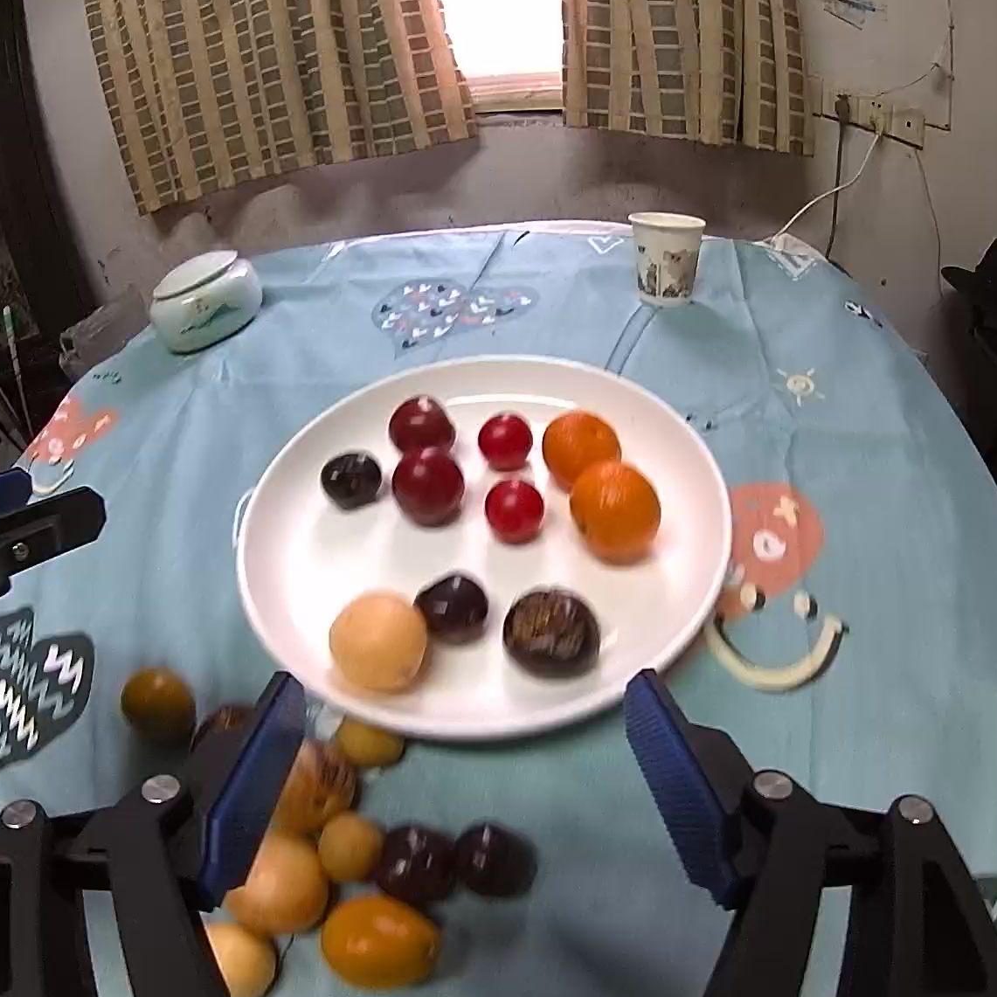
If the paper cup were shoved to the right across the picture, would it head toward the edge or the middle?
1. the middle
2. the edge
2. the edge
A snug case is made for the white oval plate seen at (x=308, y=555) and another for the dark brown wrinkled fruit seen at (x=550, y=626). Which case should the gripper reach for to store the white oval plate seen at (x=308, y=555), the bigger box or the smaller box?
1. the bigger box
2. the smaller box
1. the bigger box
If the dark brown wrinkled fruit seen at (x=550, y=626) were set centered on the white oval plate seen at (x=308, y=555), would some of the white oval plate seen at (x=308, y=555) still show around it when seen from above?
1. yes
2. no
1. yes
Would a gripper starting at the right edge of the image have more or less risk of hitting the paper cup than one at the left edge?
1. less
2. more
2. more
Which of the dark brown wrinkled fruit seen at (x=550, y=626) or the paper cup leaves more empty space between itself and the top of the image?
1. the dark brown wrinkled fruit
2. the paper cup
1. the dark brown wrinkled fruit
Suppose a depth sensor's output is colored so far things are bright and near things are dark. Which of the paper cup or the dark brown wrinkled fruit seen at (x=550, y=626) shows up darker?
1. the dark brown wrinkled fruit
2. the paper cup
1. the dark brown wrinkled fruit
